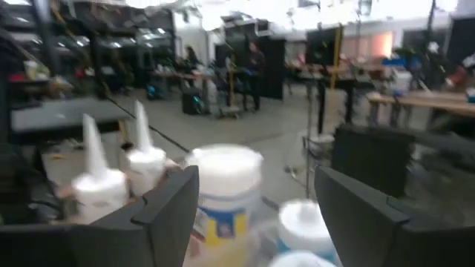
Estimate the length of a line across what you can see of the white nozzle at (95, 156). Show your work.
True size ≈ 6.5 cm
Edges: (92, 118), (97, 178)
Size in the image = √((97 − 92)² + (178 − 118)²) = 60 px
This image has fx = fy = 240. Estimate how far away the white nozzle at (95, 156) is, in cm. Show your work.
Distance = focal length × true size / size in the image = 240 × 6.5 / 60 = 26.0 cm
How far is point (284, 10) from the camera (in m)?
4.75
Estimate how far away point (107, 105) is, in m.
1.09
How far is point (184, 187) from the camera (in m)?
0.08
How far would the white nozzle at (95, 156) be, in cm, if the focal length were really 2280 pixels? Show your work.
Distance = focal length × true size / size in the image = 2280 × 6.5 / 60 = 247.0 cm
